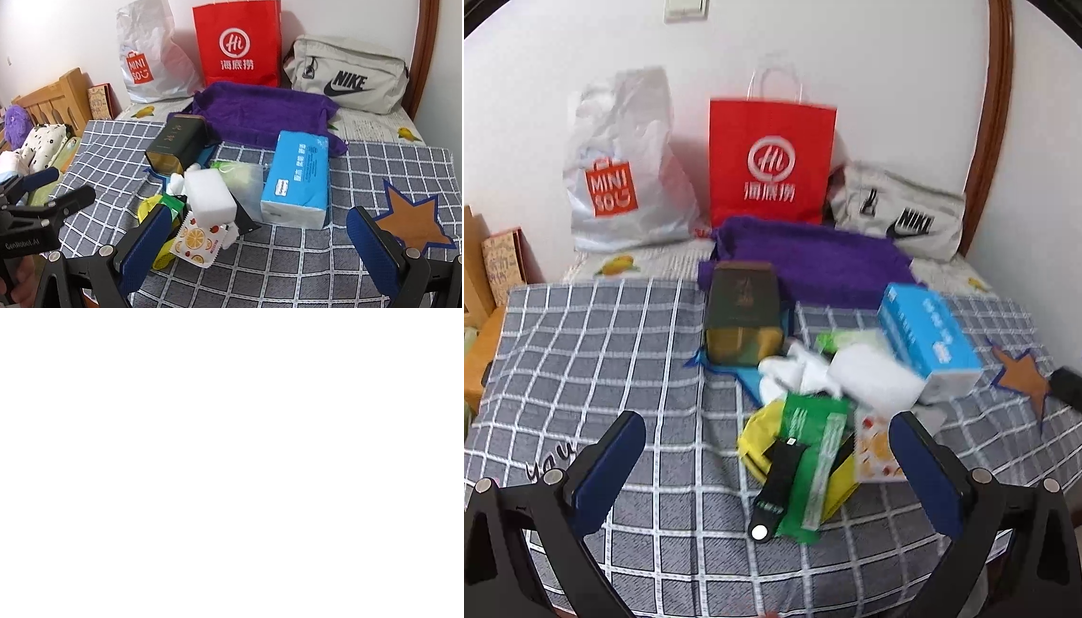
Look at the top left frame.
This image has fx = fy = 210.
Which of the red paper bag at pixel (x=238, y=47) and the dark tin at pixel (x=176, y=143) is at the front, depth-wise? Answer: dark tin
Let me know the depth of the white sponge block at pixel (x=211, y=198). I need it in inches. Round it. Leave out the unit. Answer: 10
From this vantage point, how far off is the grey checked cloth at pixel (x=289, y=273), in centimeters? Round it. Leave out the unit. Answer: 24
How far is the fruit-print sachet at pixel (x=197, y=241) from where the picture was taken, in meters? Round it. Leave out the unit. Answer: 0.24
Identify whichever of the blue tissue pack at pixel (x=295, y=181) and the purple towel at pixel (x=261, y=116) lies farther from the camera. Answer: purple towel
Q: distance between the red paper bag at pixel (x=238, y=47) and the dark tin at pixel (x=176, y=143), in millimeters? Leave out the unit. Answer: 332
